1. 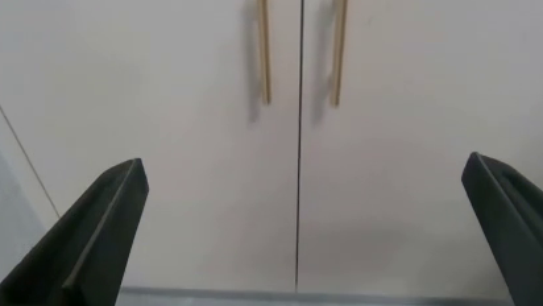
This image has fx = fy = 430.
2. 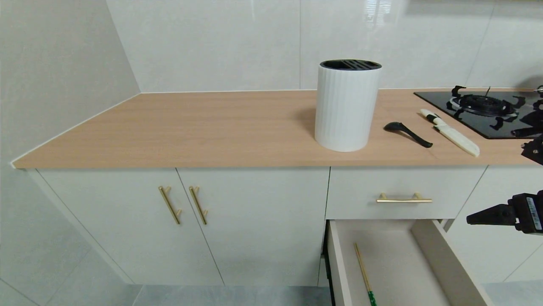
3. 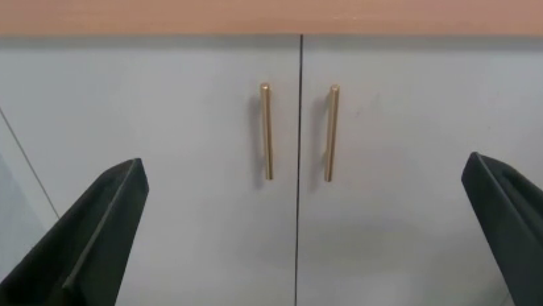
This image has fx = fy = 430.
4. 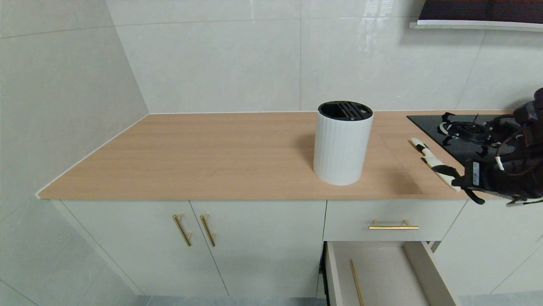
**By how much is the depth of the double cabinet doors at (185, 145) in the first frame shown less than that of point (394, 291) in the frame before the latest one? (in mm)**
188

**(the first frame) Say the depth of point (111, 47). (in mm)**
489

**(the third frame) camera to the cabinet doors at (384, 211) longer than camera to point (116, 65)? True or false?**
true

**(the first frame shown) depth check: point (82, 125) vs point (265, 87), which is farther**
point (82, 125)

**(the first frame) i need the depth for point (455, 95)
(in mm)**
495

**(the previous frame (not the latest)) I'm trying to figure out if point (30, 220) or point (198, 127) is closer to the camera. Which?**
point (198, 127)

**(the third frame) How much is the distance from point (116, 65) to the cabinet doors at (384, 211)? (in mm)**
410

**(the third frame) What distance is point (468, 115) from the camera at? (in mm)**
507

